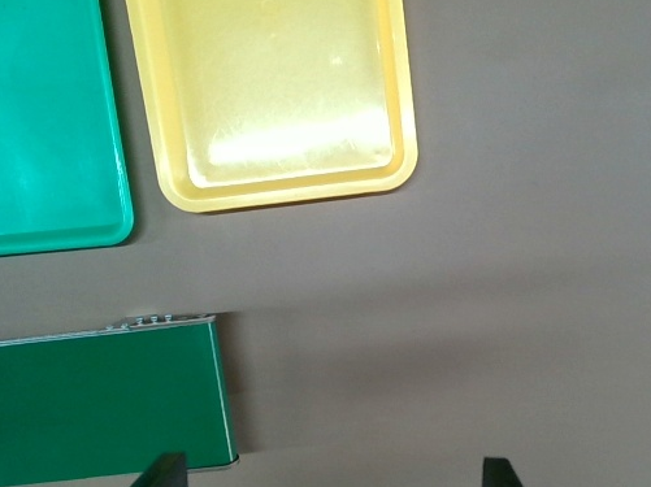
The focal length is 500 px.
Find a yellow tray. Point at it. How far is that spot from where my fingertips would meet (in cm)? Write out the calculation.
Where the fingertips would meet: pixel (339, 469), depth ≈ 16.4 cm
Yellow tray: pixel (274, 73), depth ≈ 51.6 cm
Ahead = object depth − fingertip depth = 51.6 − 16.4 = 35.2 cm
Right of the fingertips ≈ -9.0 cm
Down from the fingertips ≈ -27.9 cm
Straight-line distance = √(ahead² + right² + down²) = √(35.2² + (-9.0)² + (-27.9)²) = 45.8 cm
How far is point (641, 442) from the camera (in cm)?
58.3
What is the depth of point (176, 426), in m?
0.508
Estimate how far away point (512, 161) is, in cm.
53.1
